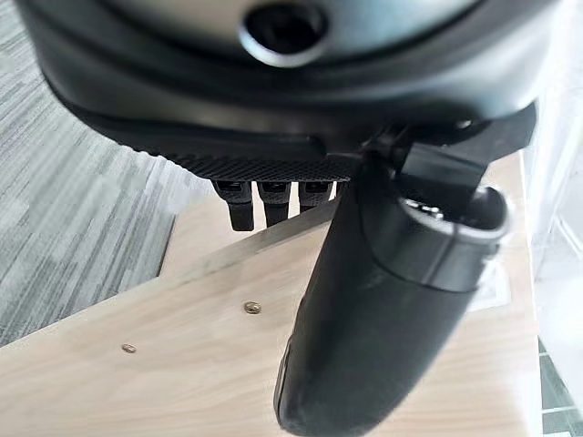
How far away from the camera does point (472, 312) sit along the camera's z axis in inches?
4.82

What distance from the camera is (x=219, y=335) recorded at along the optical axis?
135mm

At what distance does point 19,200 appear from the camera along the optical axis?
2.113 feet

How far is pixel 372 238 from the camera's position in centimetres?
6.0

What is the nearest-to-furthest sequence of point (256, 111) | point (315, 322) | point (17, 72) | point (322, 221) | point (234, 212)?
point (256, 111), point (315, 322), point (322, 221), point (234, 212), point (17, 72)

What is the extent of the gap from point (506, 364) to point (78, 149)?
3.477 ft

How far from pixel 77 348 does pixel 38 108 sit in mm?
950

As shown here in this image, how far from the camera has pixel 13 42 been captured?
2.473ft

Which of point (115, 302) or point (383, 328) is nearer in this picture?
point (383, 328)

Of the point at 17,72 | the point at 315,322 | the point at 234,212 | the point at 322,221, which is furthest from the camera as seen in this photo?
the point at 17,72

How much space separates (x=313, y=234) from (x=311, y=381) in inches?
1.88

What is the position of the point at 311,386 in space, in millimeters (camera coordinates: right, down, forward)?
(2, 44, 77)

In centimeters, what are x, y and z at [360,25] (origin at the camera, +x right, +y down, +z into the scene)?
(0.9, -3.1, 4.2)

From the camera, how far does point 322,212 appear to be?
0.11 meters

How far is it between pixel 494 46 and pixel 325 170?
0.05 meters

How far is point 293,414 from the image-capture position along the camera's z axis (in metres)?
0.08

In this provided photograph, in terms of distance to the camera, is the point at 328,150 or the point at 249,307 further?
the point at 249,307

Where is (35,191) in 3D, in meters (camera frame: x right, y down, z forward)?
(-0.661, -0.090, 0.680)

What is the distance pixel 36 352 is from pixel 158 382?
6.7 cm

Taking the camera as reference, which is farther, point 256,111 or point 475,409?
point 475,409

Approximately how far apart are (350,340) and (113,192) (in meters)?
1.00

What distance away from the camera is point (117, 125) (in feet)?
0.21

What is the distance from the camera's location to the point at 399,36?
0.142ft
